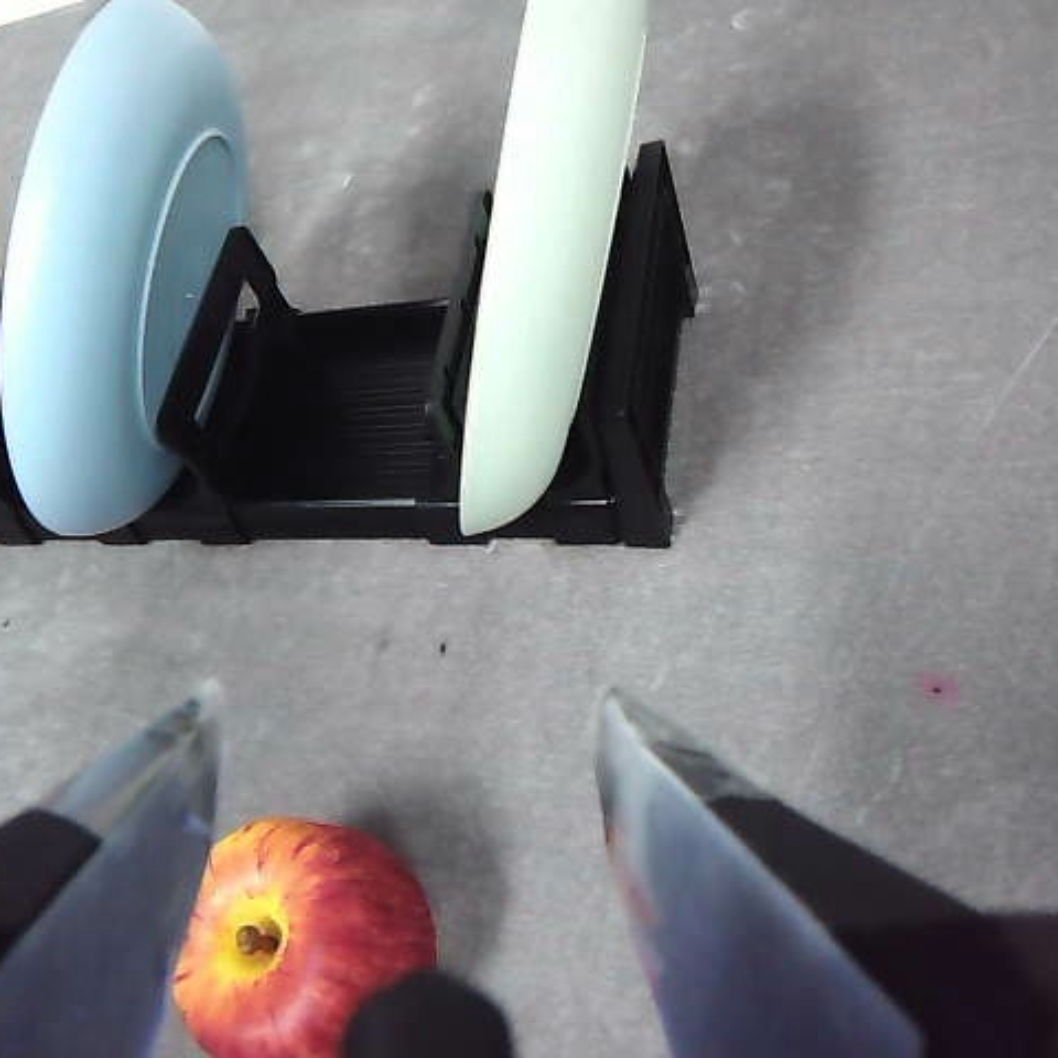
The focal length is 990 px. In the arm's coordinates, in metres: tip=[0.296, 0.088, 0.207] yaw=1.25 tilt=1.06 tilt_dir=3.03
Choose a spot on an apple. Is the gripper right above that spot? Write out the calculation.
Apple: at (309, 920)
Where the gripper would land: (638, 1016)
Offset right in the picture ≈ -0.074 m
Offset up in the picture ≈ 0.017 m
Picture right, in the arm's axes = (cos(yaw), sin(yaw)) = (cos(1.25), sin(1.25)) = (0.315, 0.949)
Picture up, in the arm's axes = (-sin(yaw), cos(yaw)) = (-0.949, 0.315)
Move = offset right · picture right + offset up · picture up = -0.074 · (0.315, 0.949) + 0.017 · (-0.949, 0.315) = (-0.039, -0.065) m
Goal = tip + move = (0.296, 0.088) + (-0.039, -0.065) = (0.257, 0.023) m
Length of the move = √((-0.039)² + (-0.065)²) = 0.076 m
Lined up (within 0.02 m)? 0.076 ≥ 0.02, so no
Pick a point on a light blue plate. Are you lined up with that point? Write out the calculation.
Light blue plate: at (133, 197)
Where the gripper would land: (638, 1016)
Offset right in the picture ≈ -0.098 m
Offset up in the picture ≈ 0.198 m
Picture right, in the arm's axes = (cos(yaw), sin(yaw)) = (cos(1.25), sin(1.25)) = (0.315, 0.949)
Picture up, in the arm's axes = (-sin(yaw), cos(yaw)) = (-0.949, 0.315)
Move = offset right · picture right + offset up · picture up = -0.098 · (0.315, 0.949) + 0.198 · (-0.949, 0.315) = (-0.219, -0.031) m
Goal = tip + move = (0.296, 0.088) + (-0.219, -0.031) = (0.077, 0.057) m
Length of the move = √((-0.219)² + (-0.031)²) = 0.221 m
Lined up (within 0.02 m)? 0.221 ≥ 0.02, so no
